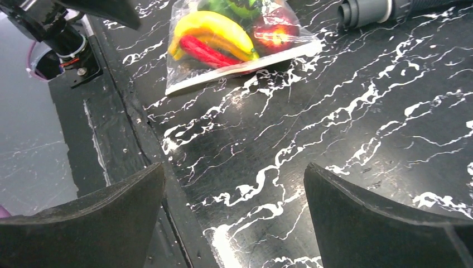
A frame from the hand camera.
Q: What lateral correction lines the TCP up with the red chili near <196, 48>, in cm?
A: 6.3 left
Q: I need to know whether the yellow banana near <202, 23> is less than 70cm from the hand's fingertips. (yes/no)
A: yes
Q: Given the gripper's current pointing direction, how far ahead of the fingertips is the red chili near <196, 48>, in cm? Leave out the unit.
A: 29.2
